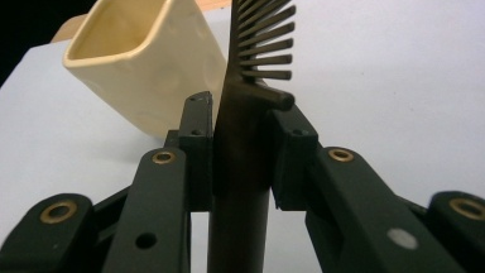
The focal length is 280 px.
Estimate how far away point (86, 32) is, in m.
0.206
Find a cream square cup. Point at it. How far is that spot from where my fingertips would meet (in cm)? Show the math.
Where the fingertips would meet: at (238, 137), depth ~ 11.2 cm
Cream square cup: at (143, 54), depth ~ 15.9 cm
Ahead = object depth - fingertip depth = 15.9 - 11.2 = 4.7 cm
Right of the fingertips ~ -5.1 cm
Down from the fingertips ~ -4.5 cm
Distance = sqrt(ahead**2 + right**2 + down**2) = sqrt(4.7**2 + (-5.1)**2 + (-4.5)**2) = 8.3 cm
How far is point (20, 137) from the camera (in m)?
0.366
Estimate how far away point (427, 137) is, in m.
0.177
